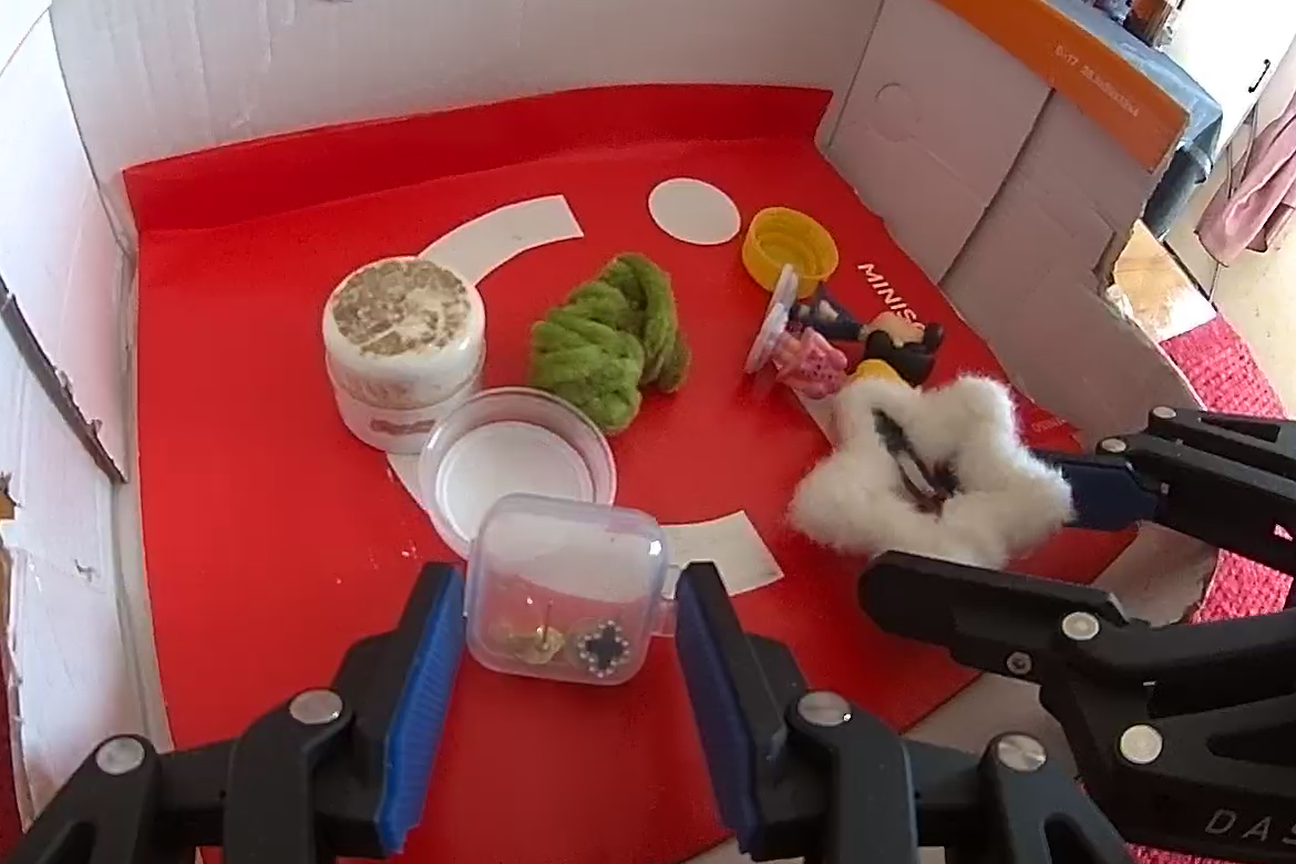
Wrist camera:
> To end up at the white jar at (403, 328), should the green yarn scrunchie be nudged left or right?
left
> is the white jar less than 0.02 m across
no
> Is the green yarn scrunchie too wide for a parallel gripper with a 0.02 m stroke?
yes
